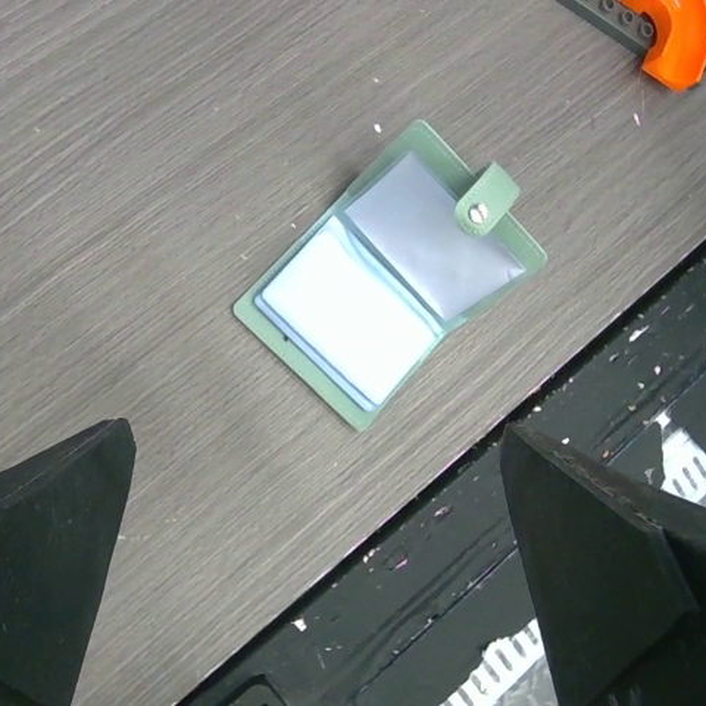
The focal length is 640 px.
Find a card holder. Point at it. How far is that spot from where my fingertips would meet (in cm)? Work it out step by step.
Where the fingertips would meet: pixel (312, 433), depth ≈ 14.9 cm
Card holder: pixel (415, 250), depth ≈ 36.2 cm
Ahead = object depth − fingertip depth = 36.2 − 14.9 = 21.3 cm
Right of the fingertips ≈ 5.4 cm
Down from the fingertips ≈ -7.7 cm
Straight-line distance = √(ahead² + right² + down²) = √(21.3² + 5.4² + (-7.7)²) = 23.3 cm
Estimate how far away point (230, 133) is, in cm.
36.2
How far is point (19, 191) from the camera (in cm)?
33.4
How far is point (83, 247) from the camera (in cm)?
34.1
